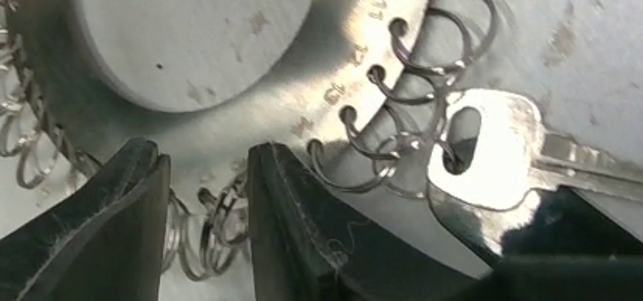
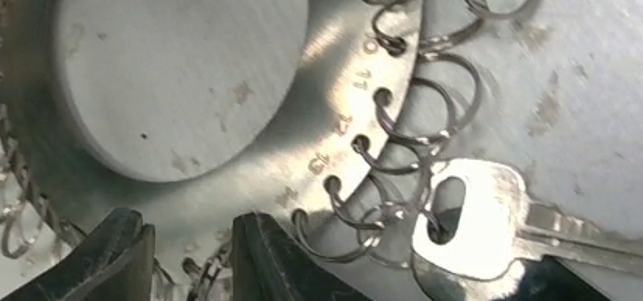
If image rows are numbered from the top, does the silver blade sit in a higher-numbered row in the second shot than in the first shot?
Yes.
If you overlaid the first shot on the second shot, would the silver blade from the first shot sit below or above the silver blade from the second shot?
Above.
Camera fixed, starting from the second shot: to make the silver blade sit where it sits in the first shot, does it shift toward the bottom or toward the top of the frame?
Toward the top.
